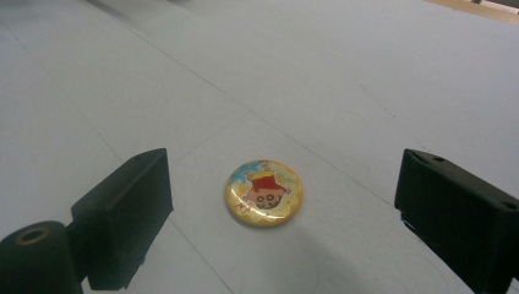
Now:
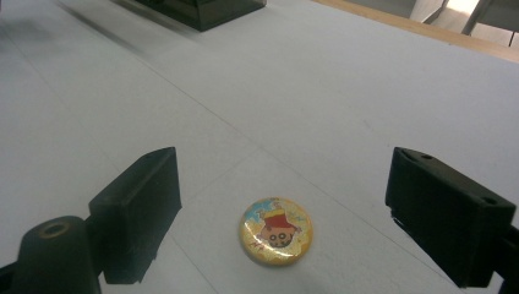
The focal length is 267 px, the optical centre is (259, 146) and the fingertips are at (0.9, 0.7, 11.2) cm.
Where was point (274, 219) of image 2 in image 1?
[262, 181]
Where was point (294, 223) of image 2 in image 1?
[283, 185]
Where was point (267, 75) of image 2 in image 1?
[260, 40]
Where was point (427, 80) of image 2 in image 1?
[429, 45]
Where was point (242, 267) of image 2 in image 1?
[227, 229]
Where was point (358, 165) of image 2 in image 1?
[353, 129]
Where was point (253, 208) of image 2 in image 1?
[241, 170]
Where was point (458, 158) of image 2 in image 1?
[459, 121]
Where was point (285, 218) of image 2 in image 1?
[274, 180]
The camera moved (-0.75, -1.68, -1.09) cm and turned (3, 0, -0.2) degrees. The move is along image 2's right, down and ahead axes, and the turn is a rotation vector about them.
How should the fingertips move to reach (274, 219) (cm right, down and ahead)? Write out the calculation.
In image 1: (262, 181)
Lens distortion: small
Without the rotation = (262, 181) rotated by (-3, 0, 0.2) degrees = (262, 195)
Disparity in y = 195 - 219 = -24 px
Pixels from centre = 195 - 146 = 49 px
Depth = (focal length * move down - pixels from centre * move ahead) / disparity = (267 * (-1.68) - 49 * (-1.09)) / (-24) = (-448.56 - (-53.41)) / (-24) = -395.15 / (-24) = 16.5 cm
Right of the camera = (x - centre x) * depth / focal length = (274 - 259) * 16.5 / 267 = 0.9 cm
Down from the camera = (y - centre y) * depth / focal length = (219 - 146) * 16.5 / 267 = 4.5 cm
Offset = (right, down, depth) - fingertips = (0.9, 4.5, 16.5) - (0.9, 0.7, 11.2) = (0.0, 3.8, 5.3) cm
If I closed now, would that point be between the fingertips? no
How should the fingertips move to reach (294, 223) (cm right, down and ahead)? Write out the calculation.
In image 1: (283, 185)
Lens distortion: small
Without the rotation = (283, 185) rotated by (-3, 0, 0.2) degrees = (283, 199)
Disparity in y = 199 - 223 = -24 px
Pixels from centre = 199 - 146 = 53 px
Depth = (focal length * move down - pixels from centre * move ahead) / disparity = (267 * (-1.68) - 53 * (-1.09)) / (-24) = (-448.56 - (-57.77)) / (-24) = -390.79 / (-24) = 16.3 cm
Right of the camera = (x - centre x) * depth / focal length = (294 - 259) * 16.3 / 267 = 2.1 cm
Down from the camera = (y - centre y) * depth / focal length = (223 - 146) * 16.3 / 267 = 4.7 cm
Offset = (right, down, depth) - fingertips = (2.1, 4.7, 16.3) - (0.9, 0.7, 11.2) = (1.2, 4.0, 5.1) cm
If I closed now, would that point be between the fingertips? no
